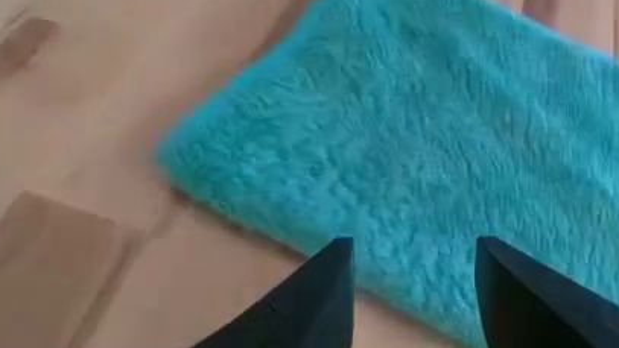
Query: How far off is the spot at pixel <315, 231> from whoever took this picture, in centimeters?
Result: Roughly 14.8 centimeters.
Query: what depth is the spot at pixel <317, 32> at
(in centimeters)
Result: Its depth is about 19.5 centimeters.
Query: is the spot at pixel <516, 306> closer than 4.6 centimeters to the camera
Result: no
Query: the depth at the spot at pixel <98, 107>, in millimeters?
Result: Close to 170 millimeters.
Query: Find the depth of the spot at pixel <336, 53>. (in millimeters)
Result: Around 189 millimeters.
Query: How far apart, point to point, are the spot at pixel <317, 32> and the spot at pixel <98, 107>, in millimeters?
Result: Approximately 83 millimeters.
